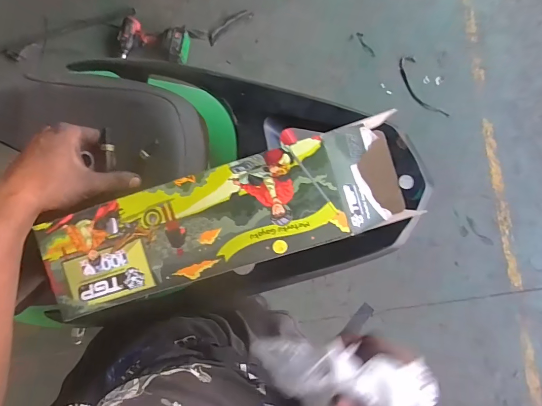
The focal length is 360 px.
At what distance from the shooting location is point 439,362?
125.7cm

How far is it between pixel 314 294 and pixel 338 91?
0.744 metres

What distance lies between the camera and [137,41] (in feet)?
4.245

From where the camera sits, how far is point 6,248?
1.084 ft

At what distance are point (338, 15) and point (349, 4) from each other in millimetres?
52

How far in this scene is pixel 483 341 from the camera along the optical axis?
1296 millimetres

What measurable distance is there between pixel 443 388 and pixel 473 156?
849 millimetres

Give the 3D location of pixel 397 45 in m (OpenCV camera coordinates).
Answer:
(0.471, -0.587, 1.372)

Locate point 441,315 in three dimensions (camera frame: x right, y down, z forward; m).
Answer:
(0.602, 0.397, 1.274)

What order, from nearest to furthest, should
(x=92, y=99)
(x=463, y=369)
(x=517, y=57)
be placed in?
(x=92, y=99) → (x=463, y=369) → (x=517, y=57)

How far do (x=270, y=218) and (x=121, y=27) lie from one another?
1.233m

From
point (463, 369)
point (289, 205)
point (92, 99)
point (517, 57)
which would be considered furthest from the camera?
point (517, 57)

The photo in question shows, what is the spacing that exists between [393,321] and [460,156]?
64.9 centimetres

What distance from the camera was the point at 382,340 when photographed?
0.301 meters

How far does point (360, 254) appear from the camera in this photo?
435 mm

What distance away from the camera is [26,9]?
131.0cm

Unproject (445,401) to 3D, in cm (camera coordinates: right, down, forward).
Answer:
(62.9, 71.5, 129.1)

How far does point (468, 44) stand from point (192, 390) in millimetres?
1519

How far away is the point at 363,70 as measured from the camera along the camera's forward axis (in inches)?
54.12

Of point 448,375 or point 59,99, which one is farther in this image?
point 448,375

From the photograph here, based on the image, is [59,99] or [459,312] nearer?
[59,99]

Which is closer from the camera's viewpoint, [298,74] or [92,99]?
[92,99]

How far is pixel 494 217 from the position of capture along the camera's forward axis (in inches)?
52.26
